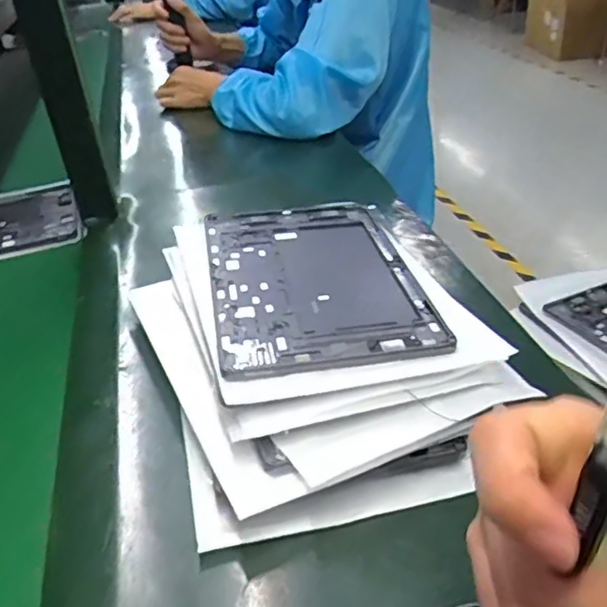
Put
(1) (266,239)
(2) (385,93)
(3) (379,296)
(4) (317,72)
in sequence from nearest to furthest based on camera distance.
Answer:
(3) (379,296), (1) (266,239), (4) (317,72), (2) (385,93)

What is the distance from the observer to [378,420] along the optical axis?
0.409 meters

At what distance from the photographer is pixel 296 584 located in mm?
358

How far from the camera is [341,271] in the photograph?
0.532 metres

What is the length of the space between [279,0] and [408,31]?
1.111 feet

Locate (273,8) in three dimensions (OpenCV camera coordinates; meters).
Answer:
(-0.056, -0.555, 1.158)

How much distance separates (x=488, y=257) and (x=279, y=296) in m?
1.474

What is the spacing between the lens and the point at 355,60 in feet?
2.943

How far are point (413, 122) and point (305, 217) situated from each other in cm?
55.9

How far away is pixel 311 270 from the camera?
52.6 cm

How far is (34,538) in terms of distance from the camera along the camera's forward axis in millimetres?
395

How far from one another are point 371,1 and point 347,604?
2.478 ft

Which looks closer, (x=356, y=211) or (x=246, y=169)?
(x=356, y=211)

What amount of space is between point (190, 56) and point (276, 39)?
0.639ft

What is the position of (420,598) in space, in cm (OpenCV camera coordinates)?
(6.7, 16.8, 35.4)

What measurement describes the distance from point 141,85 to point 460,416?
0.897m

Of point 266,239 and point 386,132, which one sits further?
point 386,132

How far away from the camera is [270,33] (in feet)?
4.019

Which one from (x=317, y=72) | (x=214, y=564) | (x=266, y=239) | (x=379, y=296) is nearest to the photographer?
(x=214, y=564)

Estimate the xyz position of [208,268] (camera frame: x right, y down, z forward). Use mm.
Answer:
(-81, -30, 527)

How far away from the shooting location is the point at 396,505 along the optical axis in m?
0.398

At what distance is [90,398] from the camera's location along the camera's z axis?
1.611ft

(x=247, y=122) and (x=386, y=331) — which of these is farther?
(x=247, y=122)
